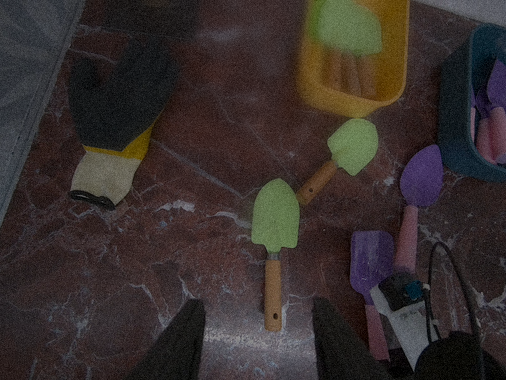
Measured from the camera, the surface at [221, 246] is 0.310m away.
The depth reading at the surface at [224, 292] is 0.300m.
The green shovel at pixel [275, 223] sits 0.321m from the camera.
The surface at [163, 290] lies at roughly 0.292m from the camera.
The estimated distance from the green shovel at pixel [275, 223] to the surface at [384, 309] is 0.164m.
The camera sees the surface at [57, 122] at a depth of 0.313m.
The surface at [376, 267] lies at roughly 0.312m from the camera.
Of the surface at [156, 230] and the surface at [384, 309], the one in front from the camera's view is the surface at [384, 309].
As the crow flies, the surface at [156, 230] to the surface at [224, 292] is 0.127m.
